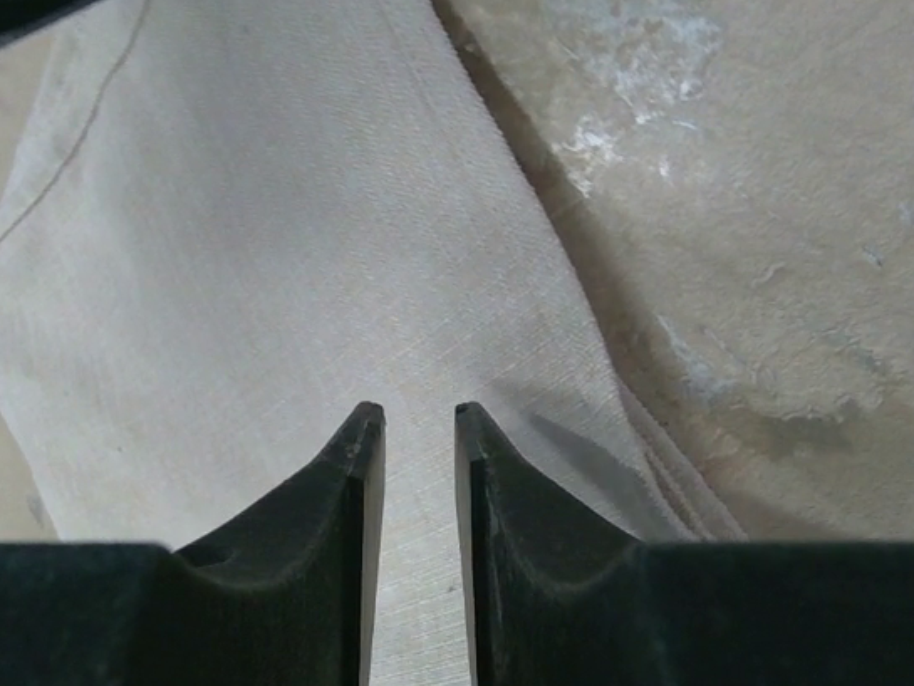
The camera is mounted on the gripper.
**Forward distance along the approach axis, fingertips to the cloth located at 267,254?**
about 6.7 cm

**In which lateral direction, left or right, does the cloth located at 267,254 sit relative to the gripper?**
left

